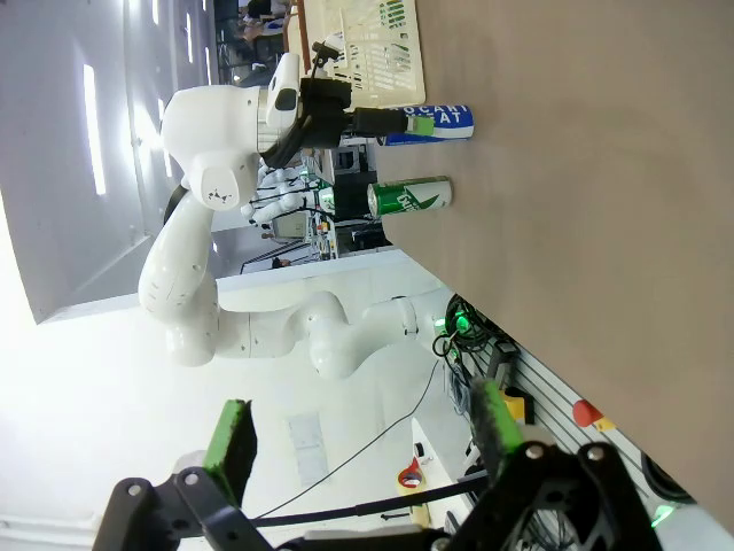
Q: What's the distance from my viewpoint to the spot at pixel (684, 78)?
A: About 0.21 metres
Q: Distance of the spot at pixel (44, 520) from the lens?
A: About 2.03 metres
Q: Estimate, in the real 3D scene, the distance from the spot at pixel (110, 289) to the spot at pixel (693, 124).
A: About 3.36 metres
